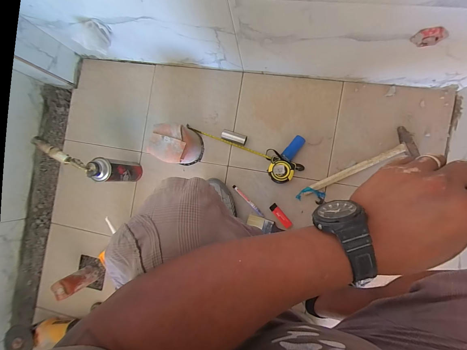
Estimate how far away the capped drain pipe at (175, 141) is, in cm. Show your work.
Opposite edges: (146, 144), (204, 144)
Physical size ≈ 16.6 cm
Size in the image = 204 - 146 = 58 px
Focal length ≈ 230 px
Depth = focal length * physical size / size in the image = 230 * 16.6 / 58 = 65.8 cm
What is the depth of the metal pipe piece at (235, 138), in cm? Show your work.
Opposite edges: (221, 133), (246, 141)
Physical size ≈ 8.1 cm
Size in the image = sqrt((246 - 221)^2 + (141 - 133)^2) = 26 px
Depth = focal length * physical size / size in the image = 230 * 8.1 / 26 = 71.7 cm
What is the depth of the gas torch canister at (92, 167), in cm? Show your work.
Opposite edges: (33, 143), (142, 172)
Physical size ≈ 32.1 cm
Size in the image = sqrt((142 - 33)^2 + (172 - 143)^2) = 113 px
Depth = focal length * physical size / size in the image = 230 * 32.1 / 113 = 65.3 cm
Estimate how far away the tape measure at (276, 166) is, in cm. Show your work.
Opposite edges: (187, 125), (290, 180)
Physical size ≈ 35.3 cm
Size in the image = sqrt((290 - 187)^2 + (180 - 125)^2) = 117 px
Depth = focal length * physical size / size in the image = 230 * 35.3 / 117 = 69.4 cm
